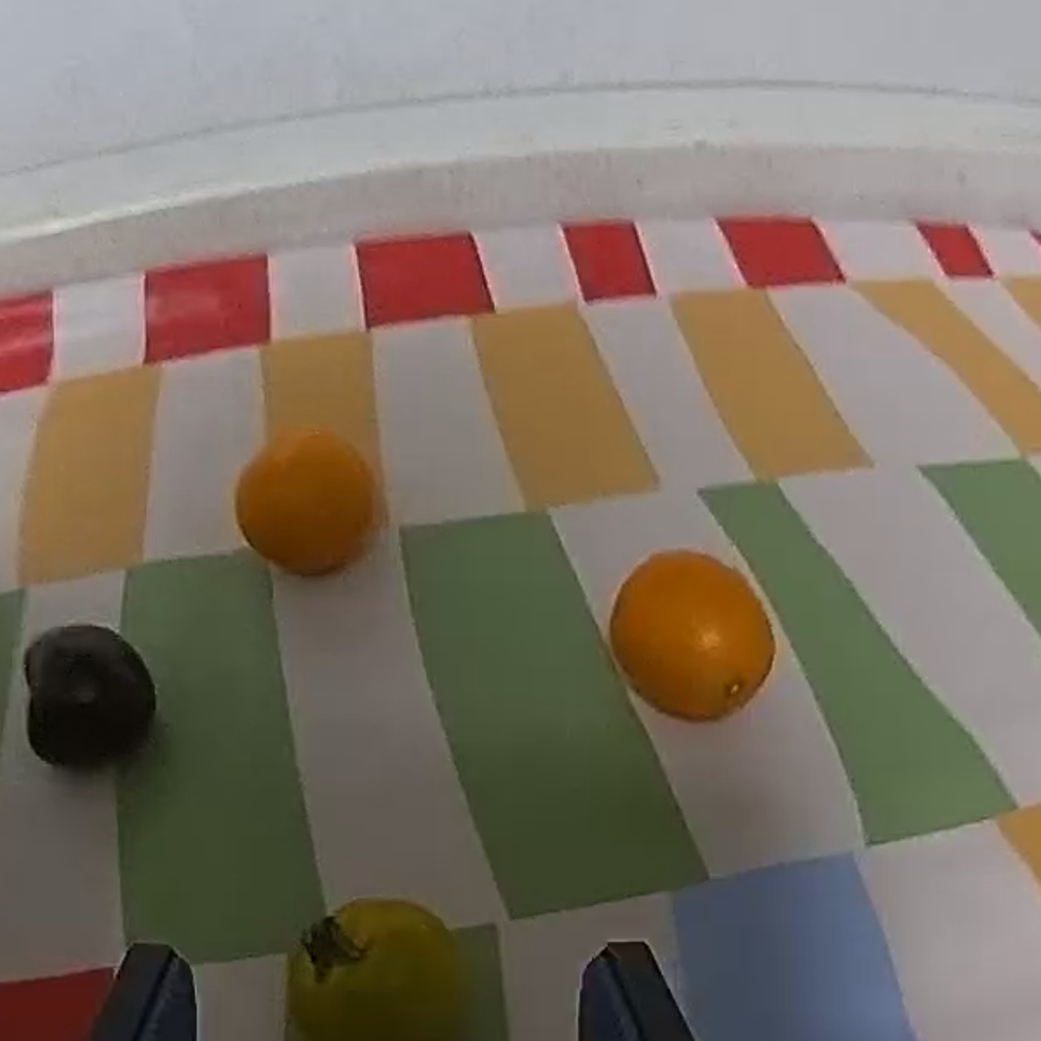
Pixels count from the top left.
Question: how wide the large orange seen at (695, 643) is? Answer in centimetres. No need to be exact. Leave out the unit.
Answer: 3

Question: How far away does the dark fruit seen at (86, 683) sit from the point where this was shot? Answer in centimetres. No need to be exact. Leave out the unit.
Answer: 21

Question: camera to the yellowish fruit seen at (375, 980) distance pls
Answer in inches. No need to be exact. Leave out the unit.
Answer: 6

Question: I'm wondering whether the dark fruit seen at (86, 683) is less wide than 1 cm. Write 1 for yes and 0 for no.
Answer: 0

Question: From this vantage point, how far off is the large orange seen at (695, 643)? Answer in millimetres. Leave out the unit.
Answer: 201

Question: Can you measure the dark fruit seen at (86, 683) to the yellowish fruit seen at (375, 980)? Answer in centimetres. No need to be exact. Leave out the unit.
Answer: 9

